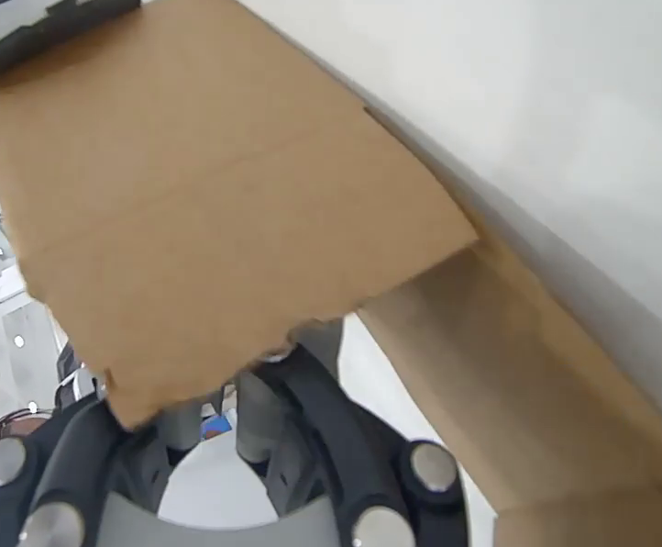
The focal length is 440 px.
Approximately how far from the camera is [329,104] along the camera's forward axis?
0.315ft

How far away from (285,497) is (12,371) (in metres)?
6.205

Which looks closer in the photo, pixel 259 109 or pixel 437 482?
pixel 437 482

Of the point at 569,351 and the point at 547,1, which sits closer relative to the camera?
the point at 547,1

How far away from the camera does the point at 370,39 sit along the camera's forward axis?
0.082m

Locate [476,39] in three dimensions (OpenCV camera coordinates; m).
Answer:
(0.021, -0.034, 0.065)

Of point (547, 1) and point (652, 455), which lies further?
point (652, 455)

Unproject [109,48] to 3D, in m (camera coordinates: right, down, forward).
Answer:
(-0.058, -0.061, 0.102)

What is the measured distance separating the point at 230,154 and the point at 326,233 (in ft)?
0.089

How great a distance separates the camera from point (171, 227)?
8.0 cm

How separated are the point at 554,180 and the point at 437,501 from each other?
0.050 metres

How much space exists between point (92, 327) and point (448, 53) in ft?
0.245

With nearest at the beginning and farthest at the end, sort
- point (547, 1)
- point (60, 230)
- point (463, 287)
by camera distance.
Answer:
point (547, 1)
point (60, 230)
point (463, 287)

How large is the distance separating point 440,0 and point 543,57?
18mm

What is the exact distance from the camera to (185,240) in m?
0.080

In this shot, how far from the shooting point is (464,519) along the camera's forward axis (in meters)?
0.070

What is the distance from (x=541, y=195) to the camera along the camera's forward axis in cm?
7.2

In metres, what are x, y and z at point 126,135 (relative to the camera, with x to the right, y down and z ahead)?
(-0.046, -0.031, 0.089)

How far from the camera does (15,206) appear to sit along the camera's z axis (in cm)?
7.8

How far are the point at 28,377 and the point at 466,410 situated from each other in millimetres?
6012

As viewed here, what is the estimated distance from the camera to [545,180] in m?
0.070

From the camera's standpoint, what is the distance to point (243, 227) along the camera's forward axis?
0.082 m

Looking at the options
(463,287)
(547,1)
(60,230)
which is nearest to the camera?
(547,1)
